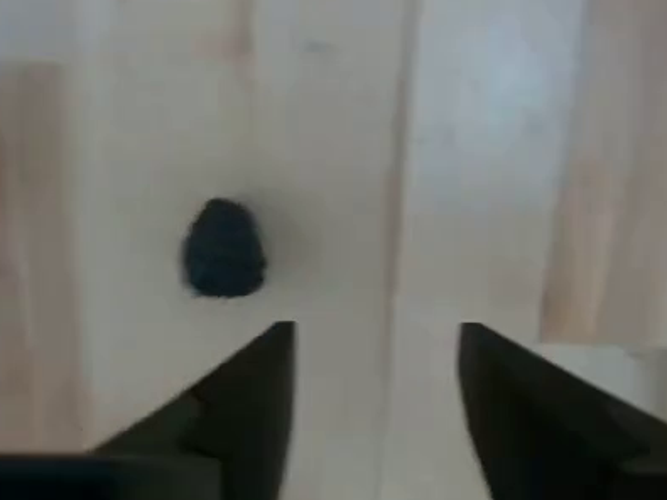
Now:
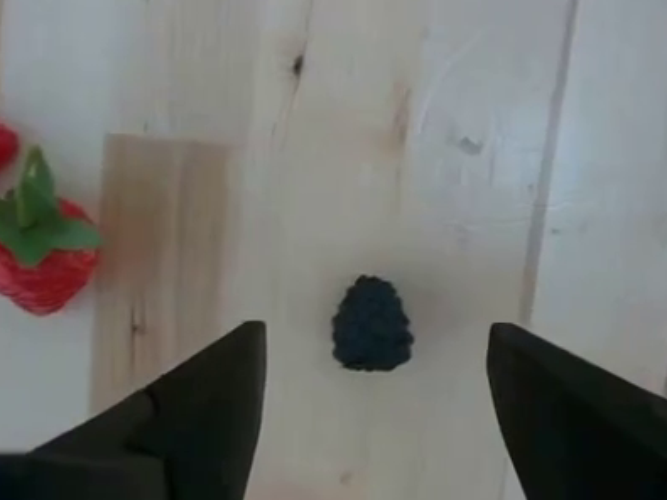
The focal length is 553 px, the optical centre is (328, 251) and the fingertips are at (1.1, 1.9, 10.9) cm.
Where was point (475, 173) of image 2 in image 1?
[330, 83]
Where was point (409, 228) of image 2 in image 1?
[262, 146]
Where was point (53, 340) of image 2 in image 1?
out of view
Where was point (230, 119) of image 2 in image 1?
[56, 33]
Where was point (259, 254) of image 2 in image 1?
[103, 182]
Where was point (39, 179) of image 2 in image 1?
out of view
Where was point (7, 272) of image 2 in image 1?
out of view
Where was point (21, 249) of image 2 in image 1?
out of view
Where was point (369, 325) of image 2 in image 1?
[223, 251]
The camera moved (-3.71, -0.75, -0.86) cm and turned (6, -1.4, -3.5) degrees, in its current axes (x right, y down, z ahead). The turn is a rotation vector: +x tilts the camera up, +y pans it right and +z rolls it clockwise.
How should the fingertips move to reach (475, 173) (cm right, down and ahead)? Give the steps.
Same point in image 1: (330, 83)
Lens distortion: small
With the camera's turn undone = (330, 83) rotated by (-6, 1.4, 3.5) degrees = (352, 145)
Shift in x = 352 - 475 = -123 px
Pixels from centre = 352 - 328 = 24 px
Depth = (focal length * move right - pixels from centre * move ahead) / shift = (553 * (-3.71) - 24 * (-0.86)) / (-123) = (-2051.63 - (-20.64)) / (-123) = -2030.99 / (-123) = 16.5 cm
Right of the camera = (x - centre x) * depth / focal length = (475 - 328) * 16.5 / 553 = 4.4 cm
Down from the camera = (y - centre y) * depth / focal length = (173 - 251) * 16.5 / 553 = -2.3 cm
From the fingertips = (right, down, depth) - fingertips = (4.4, -2.3, 16.5) - (1.1, 1.9, 10.9) = (3.3, -4.2, 5.6) cm
Between the fingers? no
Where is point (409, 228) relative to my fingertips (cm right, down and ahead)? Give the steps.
Same point in image 1: (262, 146)
Lens distortion: small
With the camera's turn undone = (262, 146) rotated by (-6, 1.4, 3.5) degrees = (281, 202)
Shift in x = 281 - 409 = -128 px
Pixels from centre = 281 - 328 = -47 px
Depth = (focal length * move right - pixels from centre * move ahead) / shift = (553 * (-3.71) - (-47) * (-0.86)) / (-128) = (-2051.63 - 40.42) / (-128) = -2092.05 / (-128) = 16.3 cm
Right of the camera = (x - centre x) * depth / focal length = (409 - 328) * 16.3 / 553 = 2.4 cm
Down from the camera = (y - centre y) * depth / focal length = (228 - 251) * 16.3 / 553 = -0.7 cm
From the fingertips = (right, down, depth) - fingertips = (2.4, -0.7, 16.3) - (1.1, 1.9, 10.9) = (1.3, -2.6, 5.4) cm
Between the fingers? no
